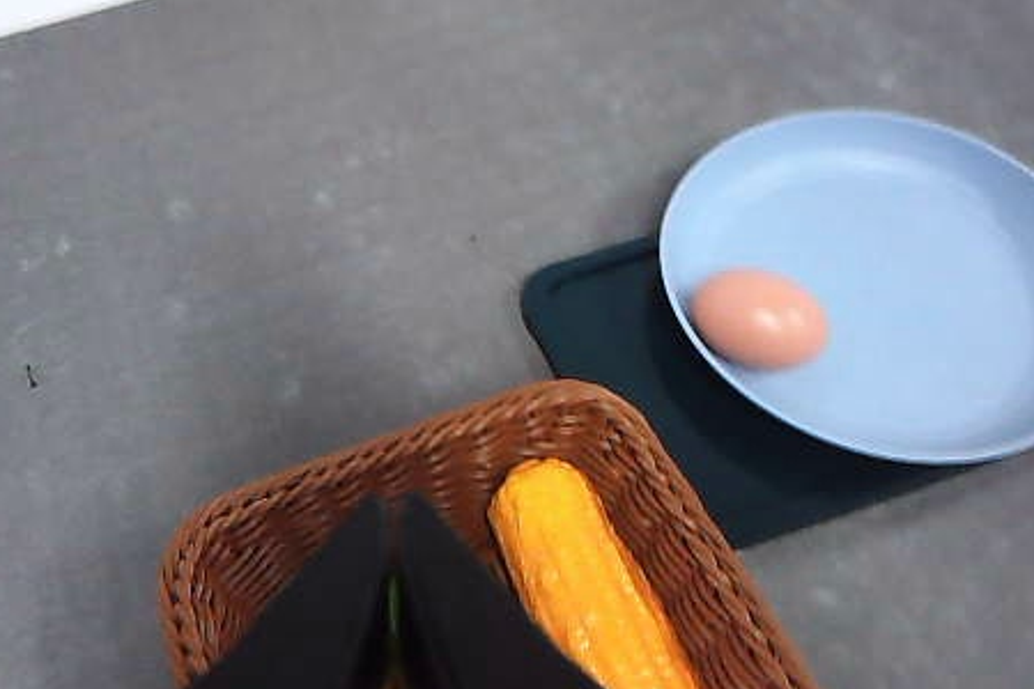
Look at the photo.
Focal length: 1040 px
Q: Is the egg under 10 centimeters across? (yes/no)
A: Yes.
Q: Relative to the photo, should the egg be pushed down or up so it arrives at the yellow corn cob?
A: down
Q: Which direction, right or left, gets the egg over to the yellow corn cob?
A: left
